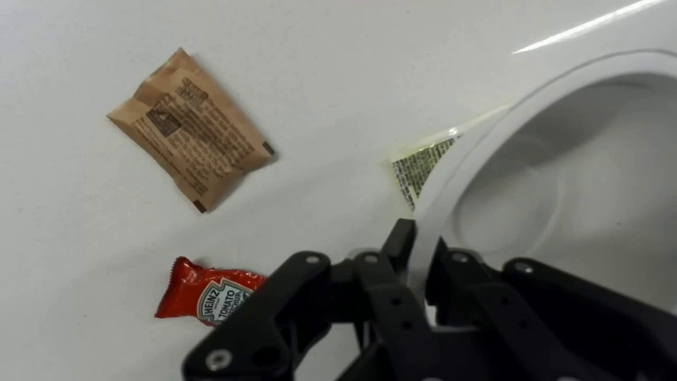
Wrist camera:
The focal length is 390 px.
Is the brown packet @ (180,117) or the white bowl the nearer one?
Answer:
the brown packet
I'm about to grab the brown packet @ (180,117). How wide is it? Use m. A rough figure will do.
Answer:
0.06 m
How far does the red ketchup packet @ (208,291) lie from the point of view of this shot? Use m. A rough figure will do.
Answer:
0.20 m
